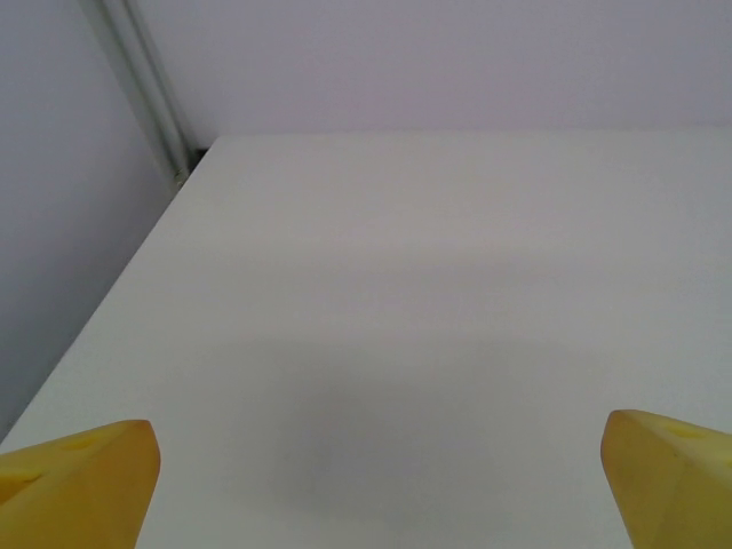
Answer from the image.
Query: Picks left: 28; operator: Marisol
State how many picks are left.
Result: 28 picks
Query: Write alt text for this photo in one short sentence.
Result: An empty white surface beside pale grey panels, seen between two yellow gripper fingers.
Query: I'm trying to tell which is farther from the camera, the point at (x=426, y=487) or the grey wall @ (x=458, y=58).
Result: grey wall @ (x=458, y=58)
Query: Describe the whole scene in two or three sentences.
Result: A plain white surface with nothing on it fills most of the view, with pale grey upright panels behind it and to its left. Two yellow gripper fingers reach in from the lower left and lower right corners. A narrow pale vertical strip runs down near the corner at the upper left.
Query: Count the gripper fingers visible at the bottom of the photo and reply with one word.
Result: Two
